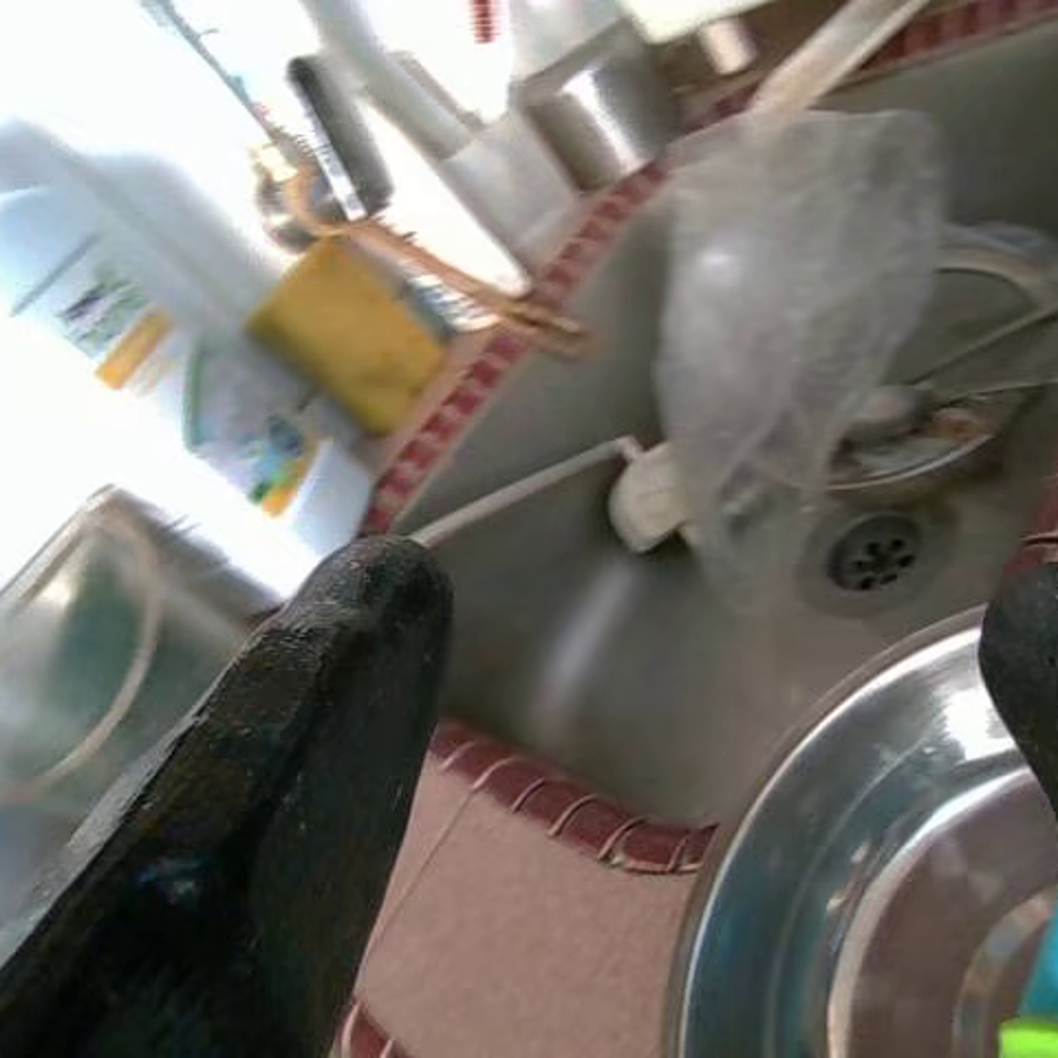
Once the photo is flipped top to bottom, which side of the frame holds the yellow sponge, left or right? Left.
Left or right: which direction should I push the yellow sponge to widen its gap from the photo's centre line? Left.
